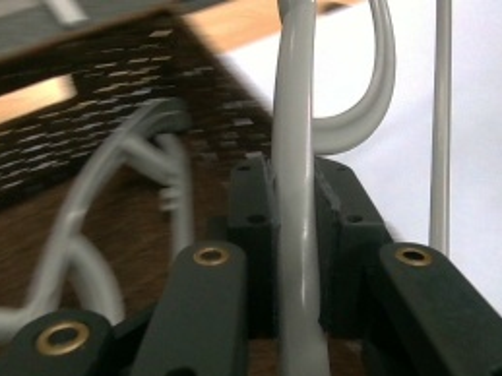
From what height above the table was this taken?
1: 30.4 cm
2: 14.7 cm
1: 30.4 cm

